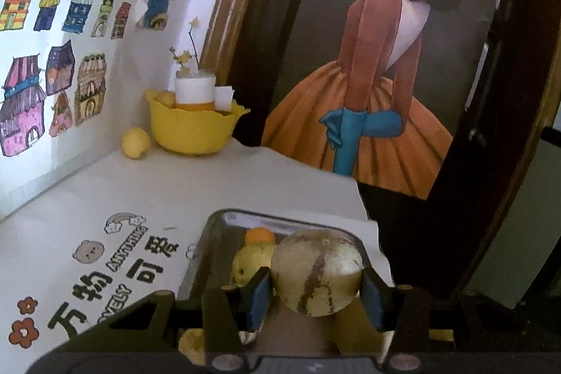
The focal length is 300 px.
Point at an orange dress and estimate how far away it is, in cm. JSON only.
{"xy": [405, 164], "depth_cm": 95.9}
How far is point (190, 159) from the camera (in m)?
0.531
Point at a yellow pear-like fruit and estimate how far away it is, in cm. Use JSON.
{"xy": [135, 142], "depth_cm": 44.6}
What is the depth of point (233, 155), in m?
0.612
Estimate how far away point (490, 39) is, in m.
0.780
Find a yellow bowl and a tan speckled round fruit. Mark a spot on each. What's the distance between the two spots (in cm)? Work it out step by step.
Yellow bowl: at (181, 131), depth ≈ 49.2 cm
Tan speckled round fruit: at (316, 267), depth ≈ 14.1 cm
Difference in the image plane ≈ 28.7 cm
Depth difference = 49.2 - 14.1 = 35.1 cm
Straight-line distance = √(difference in the image plane² + depth difference²) = √(28.7² + 35.1²) = 45.3 cm
